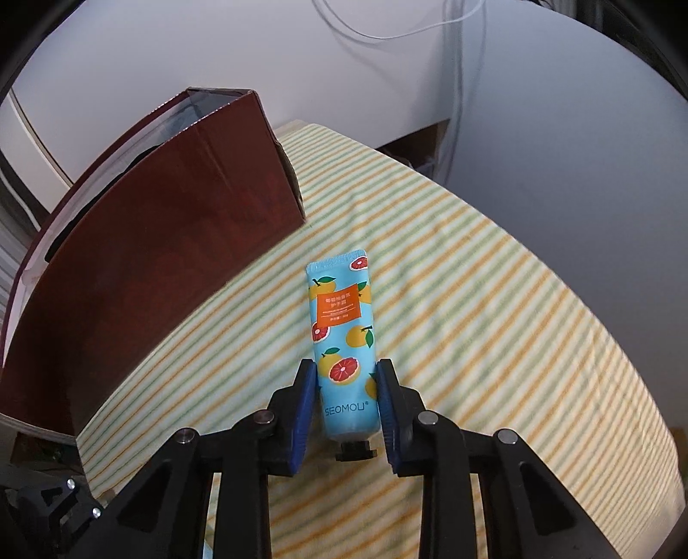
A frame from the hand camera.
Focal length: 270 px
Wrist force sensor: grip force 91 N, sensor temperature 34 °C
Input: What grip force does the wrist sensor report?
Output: The wrist sensor reports a grip force of 91 N.
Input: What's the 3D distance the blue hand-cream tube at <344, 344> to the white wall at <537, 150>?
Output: 48.8 cm
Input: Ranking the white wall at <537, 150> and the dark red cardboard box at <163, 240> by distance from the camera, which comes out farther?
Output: the white wall
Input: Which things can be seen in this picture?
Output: Tube, striped cloth, open box, gripper, white cable
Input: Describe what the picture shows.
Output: A gripper's two jaws are on either side of a fruit-patterned tube above a striped cloth, with an open box on the left.
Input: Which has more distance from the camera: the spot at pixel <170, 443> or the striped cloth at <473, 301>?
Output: the striped cloth at <473, 301>
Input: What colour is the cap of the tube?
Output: Black
